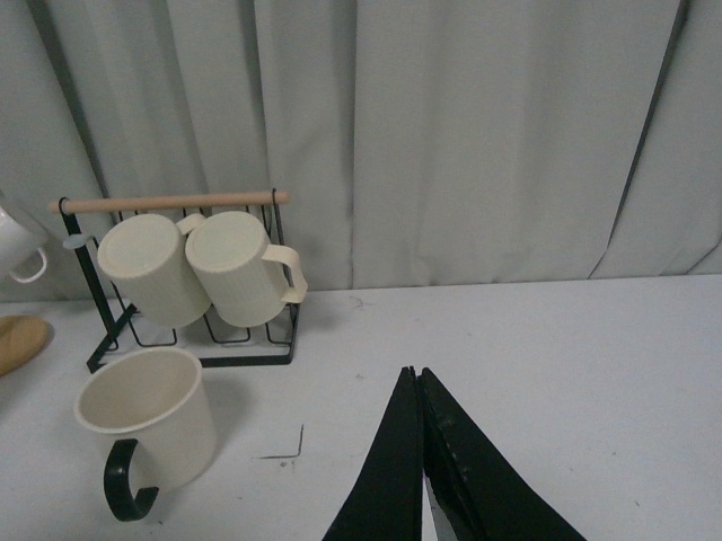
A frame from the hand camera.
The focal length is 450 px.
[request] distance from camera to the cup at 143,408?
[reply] About 0.407 m.
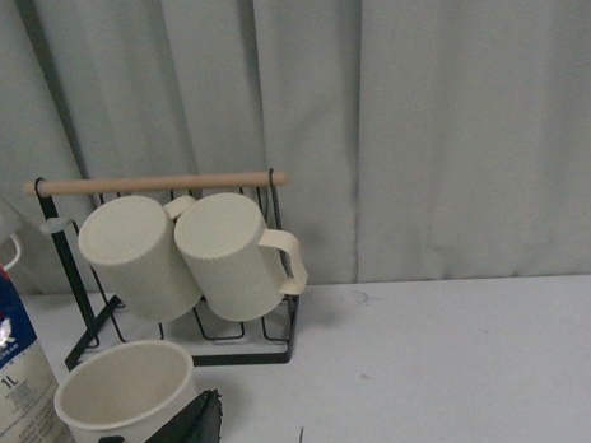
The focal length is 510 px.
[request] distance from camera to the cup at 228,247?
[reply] About 0.411 m.
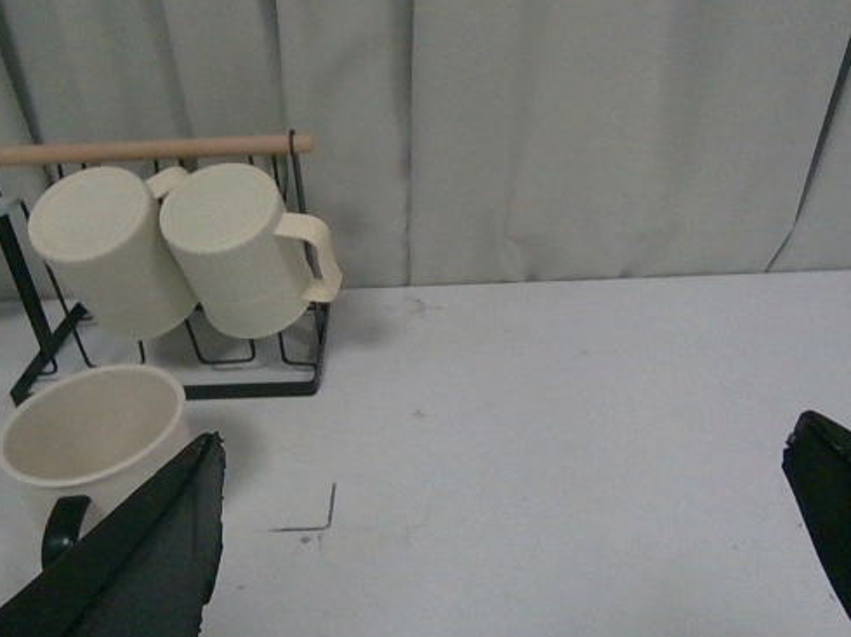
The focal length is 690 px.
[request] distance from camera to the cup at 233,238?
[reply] About 0.409 m.
